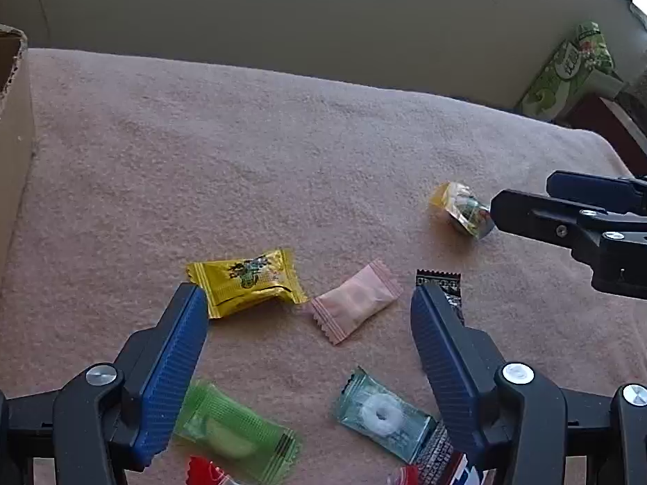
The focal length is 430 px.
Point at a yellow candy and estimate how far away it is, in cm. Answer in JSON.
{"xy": [249, 280], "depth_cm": 17.1}
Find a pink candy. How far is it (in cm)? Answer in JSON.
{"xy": [354, 302], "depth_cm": 18.8}
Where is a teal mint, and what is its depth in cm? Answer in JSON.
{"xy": [383, 416], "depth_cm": 15.4}
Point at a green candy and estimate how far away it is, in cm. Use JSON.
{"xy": [234, 431], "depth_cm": 13.2}
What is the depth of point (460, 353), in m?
0.082
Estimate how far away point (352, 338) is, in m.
0.180
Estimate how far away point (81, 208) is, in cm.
17.4
